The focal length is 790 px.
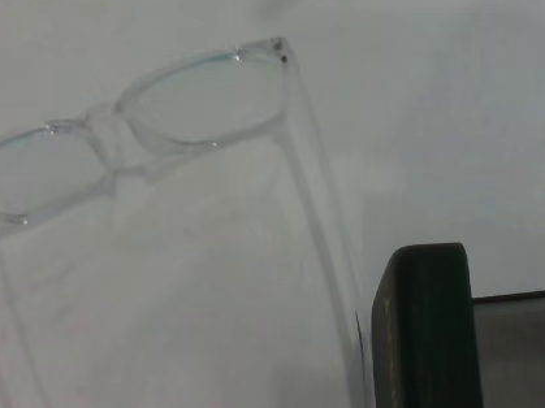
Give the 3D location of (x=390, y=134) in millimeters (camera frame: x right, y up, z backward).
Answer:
(42, 25, -285)

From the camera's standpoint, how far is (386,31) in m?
0.297

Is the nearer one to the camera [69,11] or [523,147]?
[523,147]

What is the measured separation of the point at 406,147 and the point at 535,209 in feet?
0.156

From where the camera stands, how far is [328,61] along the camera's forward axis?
298mm

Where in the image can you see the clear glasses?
(108, 143)

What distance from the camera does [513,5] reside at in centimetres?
29.1

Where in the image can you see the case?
(422, 395)

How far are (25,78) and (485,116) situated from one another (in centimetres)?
18.1

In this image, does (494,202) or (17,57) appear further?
(17,57)

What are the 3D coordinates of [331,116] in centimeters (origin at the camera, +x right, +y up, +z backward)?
(2.1, 3.2, -29.1)

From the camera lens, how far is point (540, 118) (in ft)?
0.909

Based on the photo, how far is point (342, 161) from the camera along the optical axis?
0.285m

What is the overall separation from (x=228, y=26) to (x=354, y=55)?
0.051 metres

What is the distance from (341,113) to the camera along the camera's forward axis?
0.291 meters

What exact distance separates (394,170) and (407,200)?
0.012 m

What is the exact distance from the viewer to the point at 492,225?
0.883ft

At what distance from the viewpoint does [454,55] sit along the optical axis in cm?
28.9
